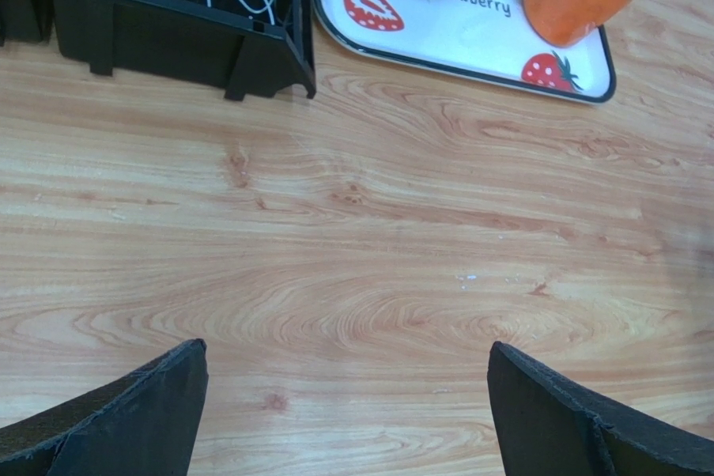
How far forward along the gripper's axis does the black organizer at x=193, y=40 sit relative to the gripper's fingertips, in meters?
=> 0.247 meters
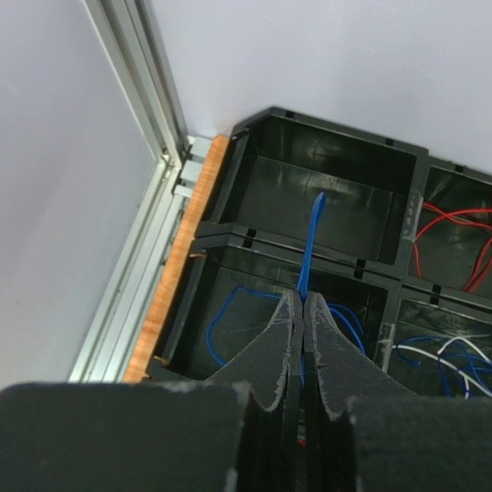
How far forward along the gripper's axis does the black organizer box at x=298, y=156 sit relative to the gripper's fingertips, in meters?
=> 0.269 meters
